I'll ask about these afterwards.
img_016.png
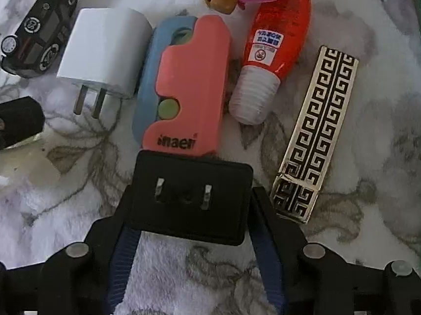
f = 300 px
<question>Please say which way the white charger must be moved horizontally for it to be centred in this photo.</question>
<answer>Right</answer>
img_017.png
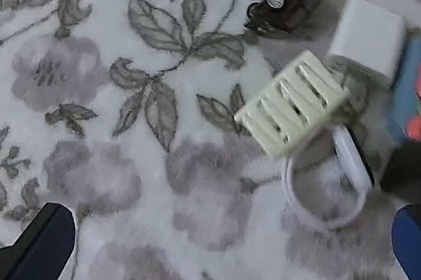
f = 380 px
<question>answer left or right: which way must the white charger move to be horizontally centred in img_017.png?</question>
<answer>Left</answer>
